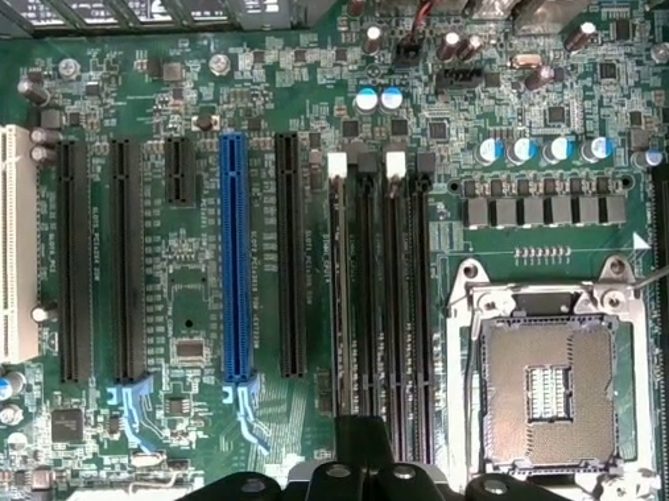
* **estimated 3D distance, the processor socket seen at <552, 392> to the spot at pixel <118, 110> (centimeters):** 19.8
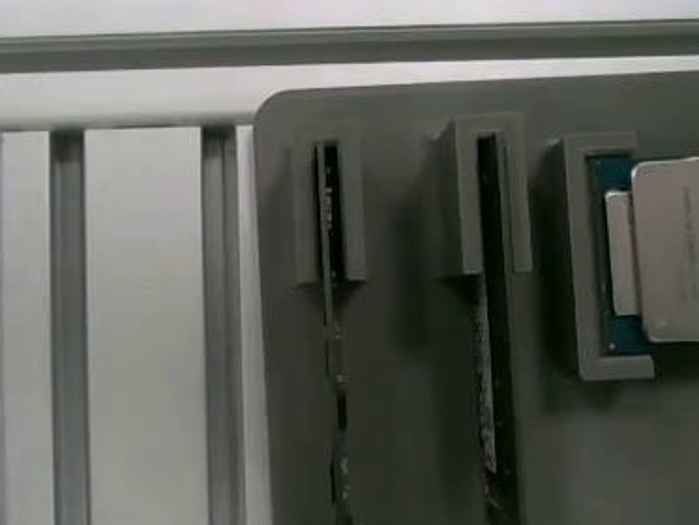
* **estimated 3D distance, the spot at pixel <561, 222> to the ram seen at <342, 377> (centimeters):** 6.4
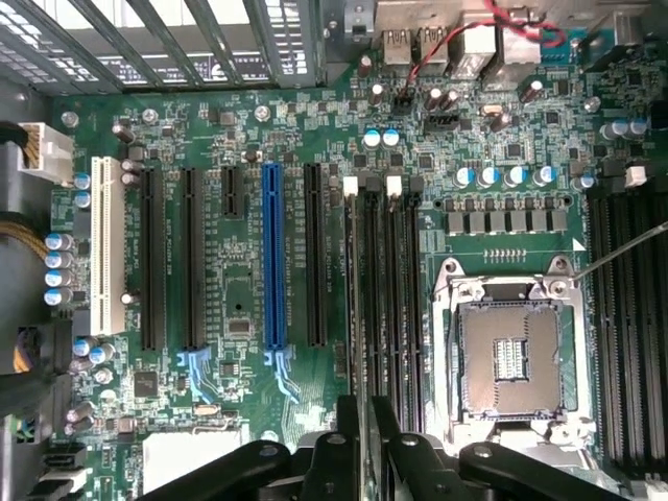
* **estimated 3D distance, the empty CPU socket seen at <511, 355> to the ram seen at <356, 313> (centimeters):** 8.1
